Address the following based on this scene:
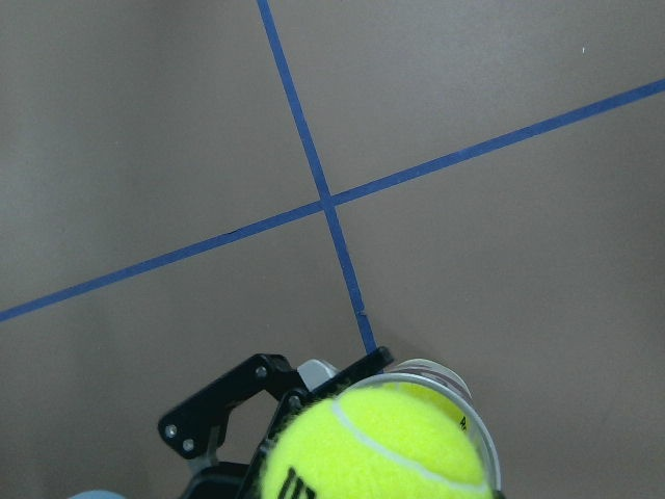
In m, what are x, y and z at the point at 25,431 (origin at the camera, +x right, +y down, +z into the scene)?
(-0.299, 0.179, 0.464)

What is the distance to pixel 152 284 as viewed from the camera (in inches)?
18.00

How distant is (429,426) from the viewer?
0.13 meters

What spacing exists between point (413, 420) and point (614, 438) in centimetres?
31.5

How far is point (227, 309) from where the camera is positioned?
0.44m

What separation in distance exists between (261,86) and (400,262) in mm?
216

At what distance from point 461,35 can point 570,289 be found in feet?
0.79

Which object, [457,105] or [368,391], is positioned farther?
[457,105]

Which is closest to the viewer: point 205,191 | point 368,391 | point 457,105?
point 368,391

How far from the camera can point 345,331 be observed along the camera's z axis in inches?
16.33

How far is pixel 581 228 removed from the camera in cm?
38.8

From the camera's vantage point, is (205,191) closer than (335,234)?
No

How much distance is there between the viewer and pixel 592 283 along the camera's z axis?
0.38 metres

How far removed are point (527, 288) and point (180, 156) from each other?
0.34 metres

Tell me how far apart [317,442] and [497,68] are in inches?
15.12

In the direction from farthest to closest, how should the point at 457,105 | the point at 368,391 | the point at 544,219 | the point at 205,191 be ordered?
the point at 205,191 > the point at 457,105 > the point at 544,219 > the point at 368,391

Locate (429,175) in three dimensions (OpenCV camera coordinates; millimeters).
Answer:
(85, -63, 418)

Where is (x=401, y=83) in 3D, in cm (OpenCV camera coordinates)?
(6.2, -14.9, 43.4)

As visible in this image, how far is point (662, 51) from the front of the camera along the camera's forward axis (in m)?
0.39

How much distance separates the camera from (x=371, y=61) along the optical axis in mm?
443

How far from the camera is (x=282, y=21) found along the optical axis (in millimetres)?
467

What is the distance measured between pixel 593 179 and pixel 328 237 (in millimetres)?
225

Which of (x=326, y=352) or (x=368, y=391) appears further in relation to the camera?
(x=326, y=352)
